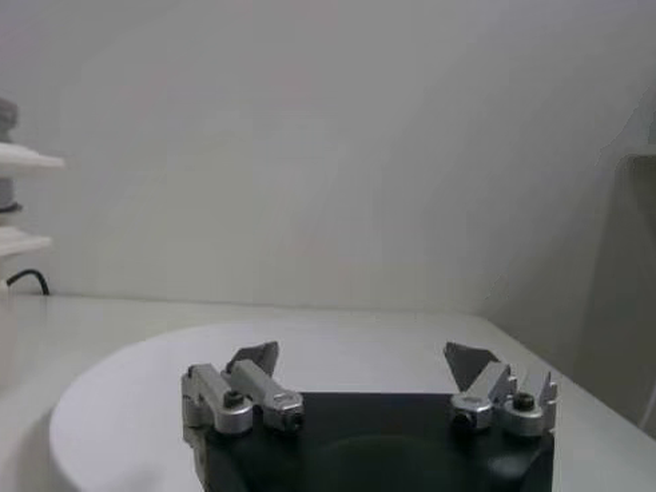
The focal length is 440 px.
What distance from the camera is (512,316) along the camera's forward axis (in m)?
0.688

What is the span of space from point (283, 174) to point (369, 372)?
315 mm

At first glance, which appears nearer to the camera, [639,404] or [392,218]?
[392,218]

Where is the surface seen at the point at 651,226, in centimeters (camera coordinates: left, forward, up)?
(-51.7, 67.7, 3.1)

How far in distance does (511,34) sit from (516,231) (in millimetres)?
287

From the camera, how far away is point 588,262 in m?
0.681

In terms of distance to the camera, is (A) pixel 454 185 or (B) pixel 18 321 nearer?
(B) pixel 18 321

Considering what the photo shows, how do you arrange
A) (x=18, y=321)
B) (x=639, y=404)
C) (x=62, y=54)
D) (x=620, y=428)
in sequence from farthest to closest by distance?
(x=639, y=404)
(x=62, y=54)
(x=18, y=321)
(x=620, y=428)

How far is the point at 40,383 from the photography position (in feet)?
1.258

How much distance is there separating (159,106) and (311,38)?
230 mm

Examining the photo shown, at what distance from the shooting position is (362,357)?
0.477 meters

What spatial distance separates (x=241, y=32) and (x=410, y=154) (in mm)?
288

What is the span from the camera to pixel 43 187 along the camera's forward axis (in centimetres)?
61.8

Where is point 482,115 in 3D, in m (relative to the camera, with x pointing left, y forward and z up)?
(-0.227, 0.631, 0.190)

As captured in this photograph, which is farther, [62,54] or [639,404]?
[639,404]

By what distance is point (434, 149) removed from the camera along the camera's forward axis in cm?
63.6

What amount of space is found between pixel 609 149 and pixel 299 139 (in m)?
0.472

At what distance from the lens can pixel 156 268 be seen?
64.3 centimetres

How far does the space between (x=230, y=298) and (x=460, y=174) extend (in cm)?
38.8

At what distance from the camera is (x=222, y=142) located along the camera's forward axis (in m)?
0.621

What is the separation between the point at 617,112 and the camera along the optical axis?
0.642 metres

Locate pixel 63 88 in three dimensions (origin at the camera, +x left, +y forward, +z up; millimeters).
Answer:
(359, 603, 213)

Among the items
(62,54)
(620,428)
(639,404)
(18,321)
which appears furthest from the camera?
(639,404)
